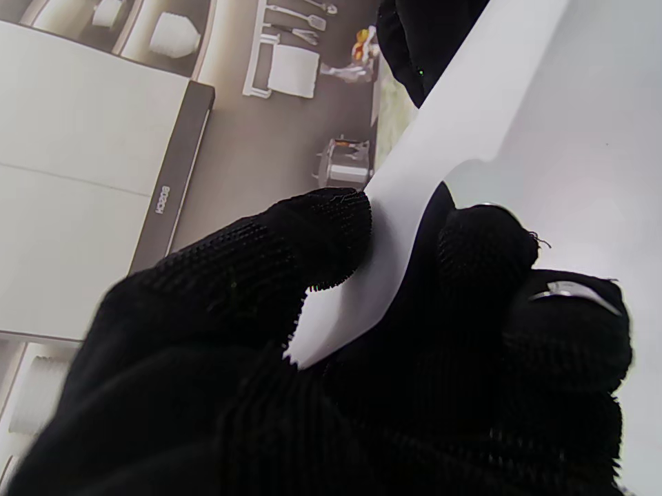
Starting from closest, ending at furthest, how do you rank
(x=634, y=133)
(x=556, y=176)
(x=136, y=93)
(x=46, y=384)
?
1. (x=634, y=133)
2. (x=556, y=176)
3. (x=46, y=384)
4. (x=136, y=93)

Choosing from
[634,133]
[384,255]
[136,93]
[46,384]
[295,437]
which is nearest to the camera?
[295,437]

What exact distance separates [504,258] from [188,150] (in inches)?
25.70

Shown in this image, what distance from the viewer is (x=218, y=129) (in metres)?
0.684

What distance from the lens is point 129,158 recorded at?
24.26 inches

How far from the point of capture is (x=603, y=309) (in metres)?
0.067

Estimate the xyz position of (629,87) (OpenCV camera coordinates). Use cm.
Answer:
(14.2, -7.6, 17.3)

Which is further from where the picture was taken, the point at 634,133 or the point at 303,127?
the point at 303,127

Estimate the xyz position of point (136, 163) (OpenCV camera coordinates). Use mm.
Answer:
(-315, -137, 617)

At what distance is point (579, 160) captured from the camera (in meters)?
0.193

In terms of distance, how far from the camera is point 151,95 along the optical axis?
25.44 inches

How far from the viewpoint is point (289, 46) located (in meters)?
0.737

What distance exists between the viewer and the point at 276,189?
68.7 cm

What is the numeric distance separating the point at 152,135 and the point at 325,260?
25.60 inches

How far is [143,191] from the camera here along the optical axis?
61.3 cm

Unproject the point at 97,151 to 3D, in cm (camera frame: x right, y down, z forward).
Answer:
(-37.0, -15.4, 60.6)

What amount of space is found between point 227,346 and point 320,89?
748mm

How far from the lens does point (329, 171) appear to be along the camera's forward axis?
68.1cm

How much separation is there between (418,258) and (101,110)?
69.3cm

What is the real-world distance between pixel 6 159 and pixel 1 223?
9.9cm

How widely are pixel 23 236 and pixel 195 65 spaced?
39.2 cm

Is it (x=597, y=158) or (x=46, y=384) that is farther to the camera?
(x=46, y=384)

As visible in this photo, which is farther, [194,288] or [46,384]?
[46,384]
